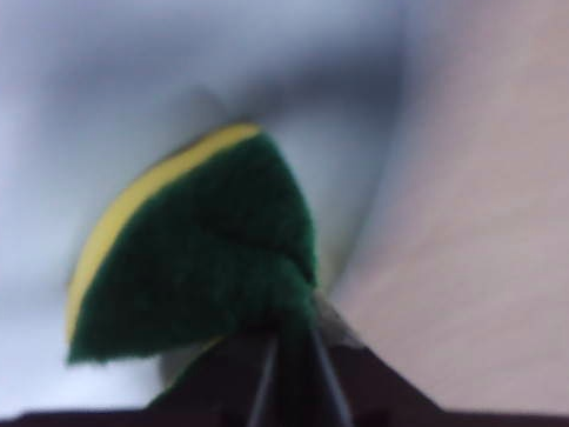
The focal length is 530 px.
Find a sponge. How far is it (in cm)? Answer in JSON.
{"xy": [209, 257], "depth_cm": 16.2}
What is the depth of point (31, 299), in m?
0.180
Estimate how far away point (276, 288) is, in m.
0.129
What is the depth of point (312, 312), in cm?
11.7
